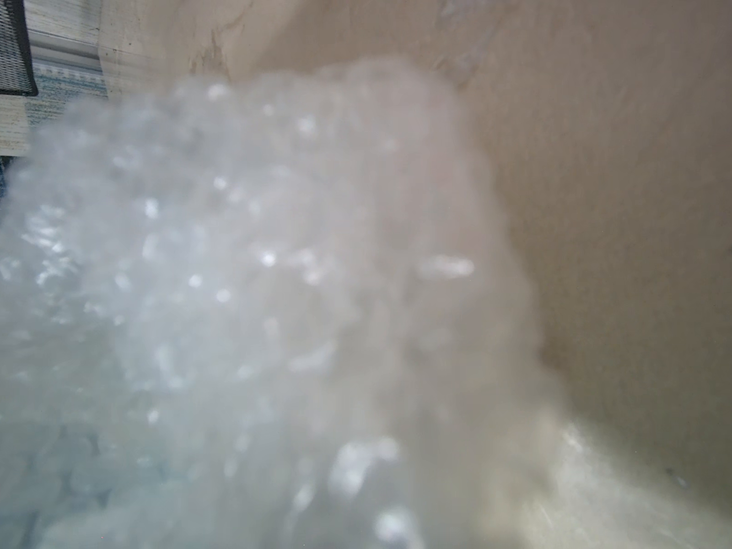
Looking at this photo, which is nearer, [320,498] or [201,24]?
[320,498]

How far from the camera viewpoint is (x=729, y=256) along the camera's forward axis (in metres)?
0.06

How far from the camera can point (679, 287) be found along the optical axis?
69 millimetres

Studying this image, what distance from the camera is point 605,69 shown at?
0.07m

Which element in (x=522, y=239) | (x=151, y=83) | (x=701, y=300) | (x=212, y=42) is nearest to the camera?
(x=701, y=300)

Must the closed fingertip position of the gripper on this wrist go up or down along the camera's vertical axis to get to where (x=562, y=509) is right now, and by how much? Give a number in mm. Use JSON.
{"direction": "down", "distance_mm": 20}

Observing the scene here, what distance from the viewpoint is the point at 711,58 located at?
0.06m

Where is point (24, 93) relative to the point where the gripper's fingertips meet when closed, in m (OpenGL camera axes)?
(-0.460, 0.276, -0.325)

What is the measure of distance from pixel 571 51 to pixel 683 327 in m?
0.07

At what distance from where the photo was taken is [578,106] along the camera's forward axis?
0.08 meters

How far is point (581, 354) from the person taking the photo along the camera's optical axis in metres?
0.09

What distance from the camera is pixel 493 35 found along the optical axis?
0.289 ft

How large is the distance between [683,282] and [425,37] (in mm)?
99

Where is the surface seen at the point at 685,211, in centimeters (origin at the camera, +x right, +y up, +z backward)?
(7.1, 1.3, -6.7)

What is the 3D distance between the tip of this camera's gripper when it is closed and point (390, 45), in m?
0.13

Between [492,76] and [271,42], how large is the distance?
5.15 inches

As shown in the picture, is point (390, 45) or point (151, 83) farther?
point (151, 83)

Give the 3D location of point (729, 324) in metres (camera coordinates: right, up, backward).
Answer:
(0.079, -0.010, -0.065)

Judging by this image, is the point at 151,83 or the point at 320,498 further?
the point at 151,83

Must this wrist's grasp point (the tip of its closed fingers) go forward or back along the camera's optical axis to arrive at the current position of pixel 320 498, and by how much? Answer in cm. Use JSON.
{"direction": "back", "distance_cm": 2.7}

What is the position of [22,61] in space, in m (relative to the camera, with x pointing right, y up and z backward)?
(-0.404, 0.234, -0.369)

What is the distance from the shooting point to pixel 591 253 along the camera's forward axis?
80 millimetres

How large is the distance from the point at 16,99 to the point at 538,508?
80.0 centimetres

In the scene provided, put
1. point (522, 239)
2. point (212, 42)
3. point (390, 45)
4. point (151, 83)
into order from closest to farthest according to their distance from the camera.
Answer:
point (522, 239), point (390, 45), point (212, 42), point (151, 83)

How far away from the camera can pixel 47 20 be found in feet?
1.58

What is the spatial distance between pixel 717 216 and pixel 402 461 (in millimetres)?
89

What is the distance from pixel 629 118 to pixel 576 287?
1.59 inches
